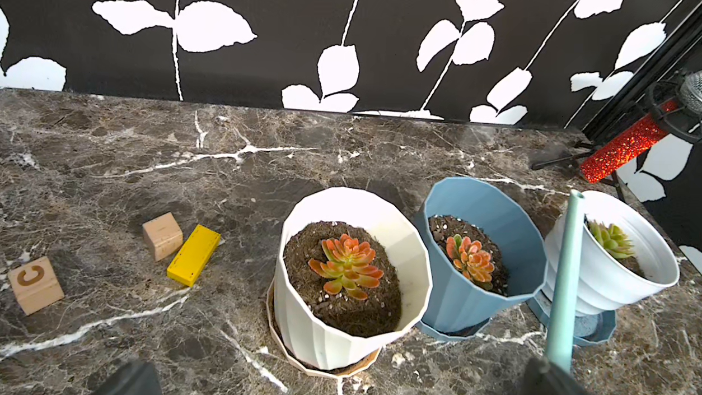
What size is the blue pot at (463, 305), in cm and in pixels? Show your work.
Real size ≈ 14.3 cm
Edge pixels: (474, 178), (487, 318)
Apparent size = √((487 − 474)² + (318 − 178)²) = 141 px
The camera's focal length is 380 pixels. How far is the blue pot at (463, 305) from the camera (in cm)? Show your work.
Depth = focal length × real size ÷ apparent size = 380 × 14.3 ÷ 141 = 38.5 cm
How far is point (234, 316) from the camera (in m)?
0.385
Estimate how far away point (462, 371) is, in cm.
41.6
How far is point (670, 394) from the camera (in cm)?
47.6
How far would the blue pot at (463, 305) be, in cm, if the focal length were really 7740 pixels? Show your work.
Depth = focal length × real size ÷ apparent size = 7740 × 14.3 ÷ 141 = 785.0 cm
